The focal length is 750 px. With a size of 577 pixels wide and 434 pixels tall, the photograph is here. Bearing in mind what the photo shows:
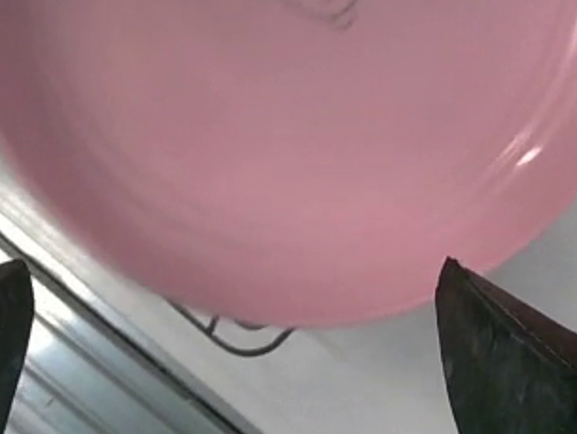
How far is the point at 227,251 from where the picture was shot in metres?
0.203

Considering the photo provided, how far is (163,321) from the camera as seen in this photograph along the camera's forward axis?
45.5 centimetres

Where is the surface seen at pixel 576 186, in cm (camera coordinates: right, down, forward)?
(8.6, -0.9, 22.5)

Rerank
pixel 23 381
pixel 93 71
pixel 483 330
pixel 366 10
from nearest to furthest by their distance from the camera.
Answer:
pixel 483 330, pixel 93 71, pixel 366 10, pixel 23 381

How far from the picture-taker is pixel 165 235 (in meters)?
0.194

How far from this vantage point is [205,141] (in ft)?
0.662

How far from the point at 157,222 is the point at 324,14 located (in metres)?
0.074

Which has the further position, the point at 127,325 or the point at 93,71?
the point at 127,325

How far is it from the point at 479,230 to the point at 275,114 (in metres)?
0.072

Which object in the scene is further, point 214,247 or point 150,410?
point 150,410

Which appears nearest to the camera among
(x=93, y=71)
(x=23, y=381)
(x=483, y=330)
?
(x=483, y=330)

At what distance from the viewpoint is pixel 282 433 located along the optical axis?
0.458m

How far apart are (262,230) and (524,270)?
0.300m

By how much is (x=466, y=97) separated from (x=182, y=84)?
88 mm

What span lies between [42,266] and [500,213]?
0.311m

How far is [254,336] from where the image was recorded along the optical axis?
45.8 cm

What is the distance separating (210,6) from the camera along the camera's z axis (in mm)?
194

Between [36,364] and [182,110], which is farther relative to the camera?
[36,364]

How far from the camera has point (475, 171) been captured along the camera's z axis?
23.2 cm

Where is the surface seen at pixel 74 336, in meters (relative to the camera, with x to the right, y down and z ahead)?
(-0.130, 0.072, 0.451)

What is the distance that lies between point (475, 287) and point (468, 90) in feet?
0.361

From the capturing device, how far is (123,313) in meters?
0.453

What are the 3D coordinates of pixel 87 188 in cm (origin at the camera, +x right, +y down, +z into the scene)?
(-5.0, -0.7, 18.2)
